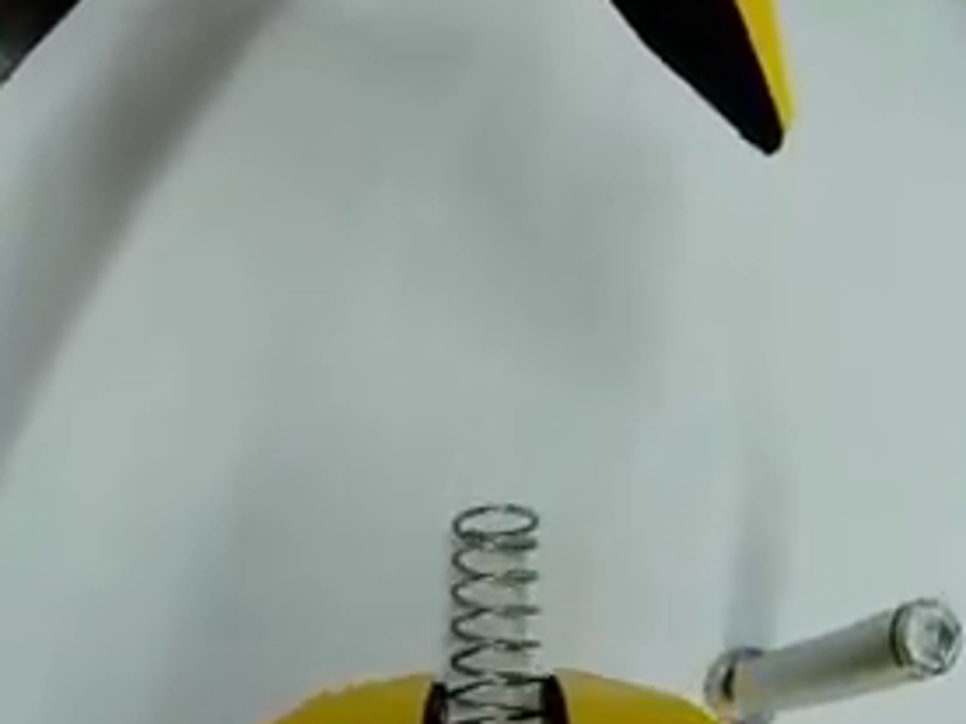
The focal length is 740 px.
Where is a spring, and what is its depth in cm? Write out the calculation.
Location: (498, 582)
Edges: (449, 650), (537, 650)
Span in pixels = 537 - 449 = 88 px
Physical span ≈ 1.6 cm
Distance = focal length * physical span / span in pixels = 740 * 1.6 / 88 = 13.5 cm
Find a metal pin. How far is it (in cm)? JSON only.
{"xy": [831, 662], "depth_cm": 9.4}
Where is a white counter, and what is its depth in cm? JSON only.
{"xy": [369, 299], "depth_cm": 16.3}
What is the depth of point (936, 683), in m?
0.131
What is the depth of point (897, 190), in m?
0.213
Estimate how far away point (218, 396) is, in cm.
14.6
